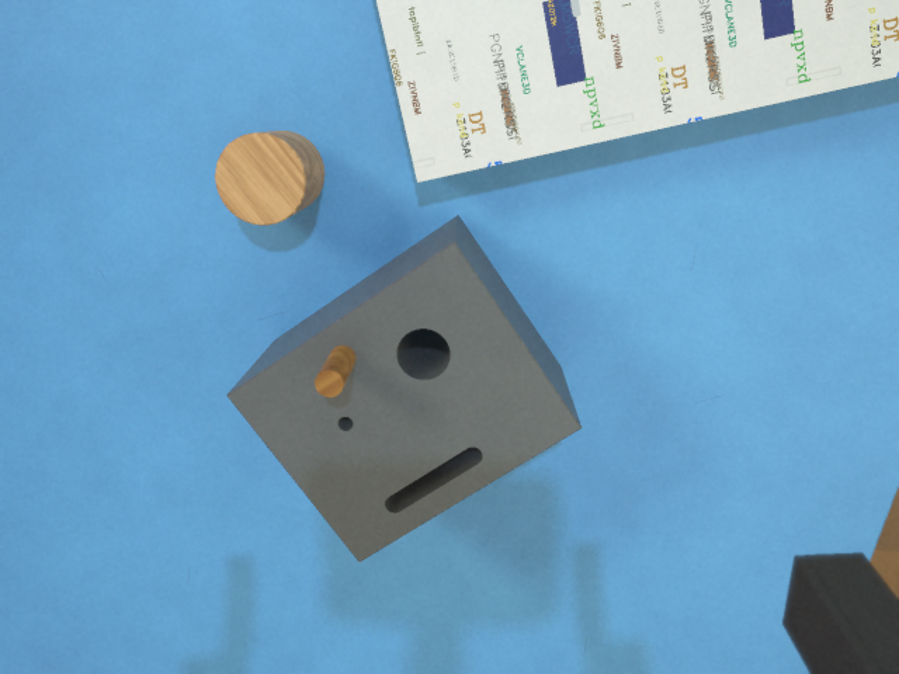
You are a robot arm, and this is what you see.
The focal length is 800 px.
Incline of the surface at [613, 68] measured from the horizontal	0°
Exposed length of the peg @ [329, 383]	25 millimetres
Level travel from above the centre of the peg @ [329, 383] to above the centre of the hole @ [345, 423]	22 millimetres
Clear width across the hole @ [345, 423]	5 millimetres
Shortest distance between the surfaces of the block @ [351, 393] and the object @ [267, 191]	34 millimetres
